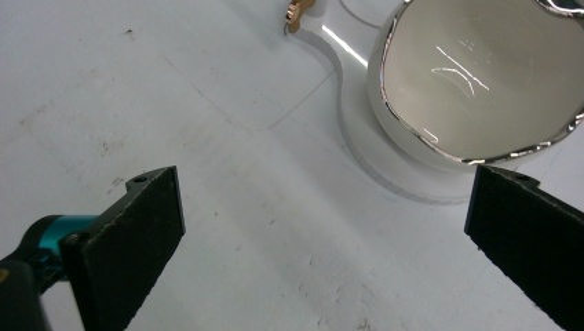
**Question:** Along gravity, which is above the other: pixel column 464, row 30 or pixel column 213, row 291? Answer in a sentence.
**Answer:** It's pixel column 464, row 30.

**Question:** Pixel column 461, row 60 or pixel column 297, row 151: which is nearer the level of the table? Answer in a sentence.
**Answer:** Pixel column 297, row 151 is lower.

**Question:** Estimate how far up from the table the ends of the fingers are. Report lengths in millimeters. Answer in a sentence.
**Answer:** The drop is 129 millimetres.

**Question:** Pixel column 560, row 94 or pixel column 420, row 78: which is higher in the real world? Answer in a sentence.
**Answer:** Pixel column 560, row 94 is higher.

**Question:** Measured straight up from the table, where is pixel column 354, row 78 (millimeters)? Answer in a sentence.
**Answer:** Its height is 16 millimetres.

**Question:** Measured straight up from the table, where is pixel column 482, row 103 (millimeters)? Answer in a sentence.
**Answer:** Its height is 42 millimetres.

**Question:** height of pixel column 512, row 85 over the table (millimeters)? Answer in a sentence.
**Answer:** Its height is 62 millimetres.

